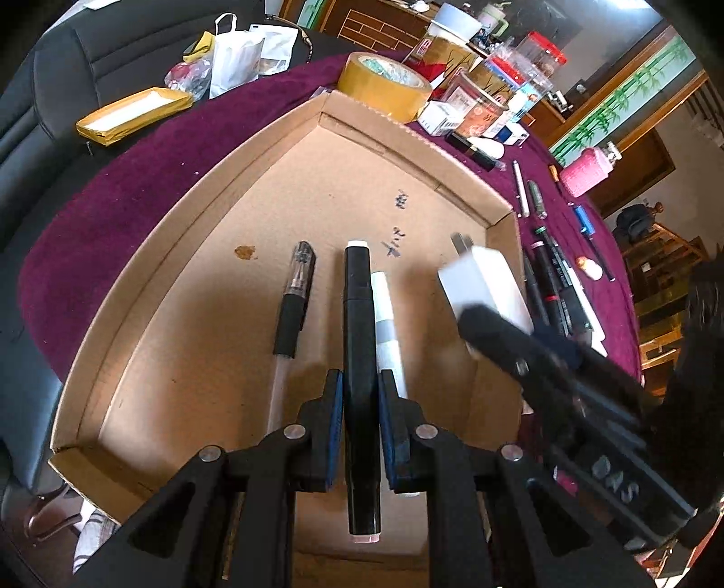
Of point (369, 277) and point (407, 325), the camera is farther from point (407, 325).
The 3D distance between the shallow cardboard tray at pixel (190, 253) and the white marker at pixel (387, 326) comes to twelve centimetres.
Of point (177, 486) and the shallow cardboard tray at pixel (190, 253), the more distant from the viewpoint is the shallow cardboard tray at pixel (190, 253).
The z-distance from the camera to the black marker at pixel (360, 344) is twelve centimetres.
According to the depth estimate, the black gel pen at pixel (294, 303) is fourteen centimetres from the camera.
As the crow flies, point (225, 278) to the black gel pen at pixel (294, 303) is four centimetres.
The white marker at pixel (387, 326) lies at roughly fifteen centimetres from the camera.
